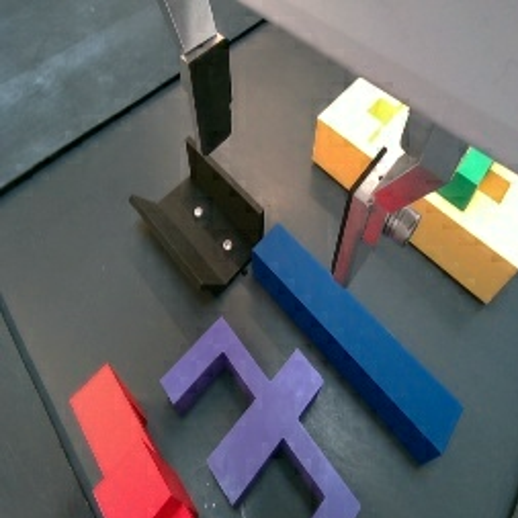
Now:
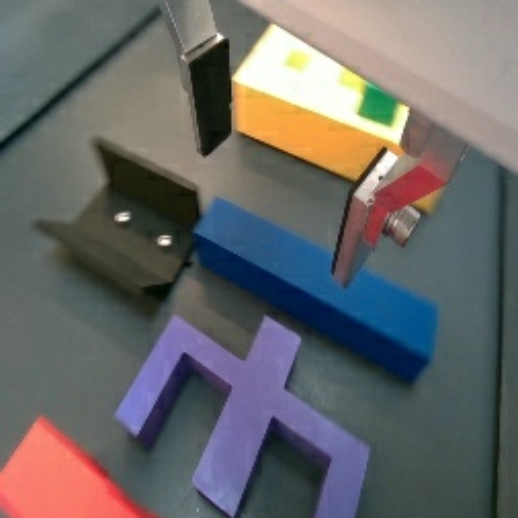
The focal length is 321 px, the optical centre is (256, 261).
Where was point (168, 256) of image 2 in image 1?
[228, 260]
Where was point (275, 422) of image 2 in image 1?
[284, 444]
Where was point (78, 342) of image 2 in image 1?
[144, 307]
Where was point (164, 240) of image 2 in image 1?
[227, 245]
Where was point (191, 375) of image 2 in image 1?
[225, 373]
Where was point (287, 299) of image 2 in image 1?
[321, 340]
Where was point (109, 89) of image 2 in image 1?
hidden
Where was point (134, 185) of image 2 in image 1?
[212, 189]
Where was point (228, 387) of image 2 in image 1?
[252, 397]
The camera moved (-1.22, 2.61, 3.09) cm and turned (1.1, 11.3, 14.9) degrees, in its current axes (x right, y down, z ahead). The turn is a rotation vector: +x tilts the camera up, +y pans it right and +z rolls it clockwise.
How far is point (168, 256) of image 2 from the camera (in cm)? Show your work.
Same point in image 1: (228, 260)
Lens distortion: small
With the camera's turn undone = (228, 260) rotated by (-1.1, -11.3, -14.9) degrees = (164, 282)
Parallax in y = 282 - 256 = 26 px
Pixels from centre = 282 - 261 = 21 px
Depth = (focal length * move down - pixels from centre * move ahead) / parallax = (321 * 2.61 - 21 * 3.09) / 26 = (837.81 - 64.89) / 26 = 772.92 / 26 = 29.7 cm
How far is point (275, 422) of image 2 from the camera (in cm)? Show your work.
Same point in image 1: (284, 444)
Lens distortion: small, but non-square pixels can throw off triangulation
Depth by eye ~ 21.8 cm
